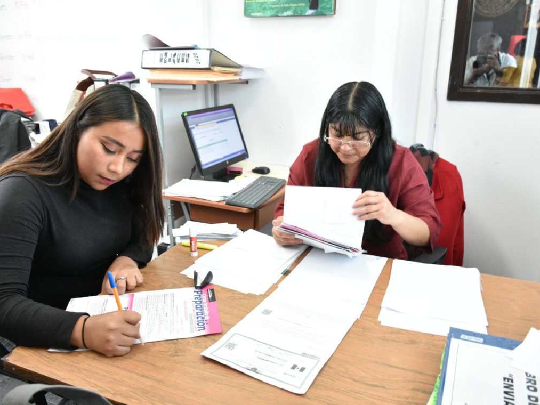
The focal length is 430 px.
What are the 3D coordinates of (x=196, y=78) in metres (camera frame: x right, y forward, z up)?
(-0.37, 2.16, 0.63)

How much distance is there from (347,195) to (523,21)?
60.1 inches

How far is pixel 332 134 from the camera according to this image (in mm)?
1469

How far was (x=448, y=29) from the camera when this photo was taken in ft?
7.17

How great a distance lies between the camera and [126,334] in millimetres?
871

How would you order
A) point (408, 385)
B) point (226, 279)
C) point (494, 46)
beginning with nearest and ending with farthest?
point (408, 385) → point (226, 279) → point (494, 46)

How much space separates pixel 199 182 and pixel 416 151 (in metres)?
1.10

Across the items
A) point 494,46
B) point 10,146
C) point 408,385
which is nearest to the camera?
point 408,385

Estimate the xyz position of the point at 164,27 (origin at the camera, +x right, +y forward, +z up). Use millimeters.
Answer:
(-589, 2392, 978)

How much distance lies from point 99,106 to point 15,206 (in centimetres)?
32

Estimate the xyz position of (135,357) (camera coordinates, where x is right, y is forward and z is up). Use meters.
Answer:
(-0.27, 0.86, -0.31)

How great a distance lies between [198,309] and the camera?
103cm

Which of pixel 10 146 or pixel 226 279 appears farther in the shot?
pixel 10 146

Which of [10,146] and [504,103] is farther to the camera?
[10,146]

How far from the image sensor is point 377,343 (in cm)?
92

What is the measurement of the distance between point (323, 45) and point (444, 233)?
130 cm

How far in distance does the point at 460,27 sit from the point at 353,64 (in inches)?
22.4

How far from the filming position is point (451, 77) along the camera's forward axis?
87.6 inches

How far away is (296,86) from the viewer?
2.61 m

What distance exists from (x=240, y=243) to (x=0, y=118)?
2.00m

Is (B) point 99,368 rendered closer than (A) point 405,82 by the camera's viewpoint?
Yes

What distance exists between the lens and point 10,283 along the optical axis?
0.94 metres

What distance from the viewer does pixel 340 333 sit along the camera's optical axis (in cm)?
94
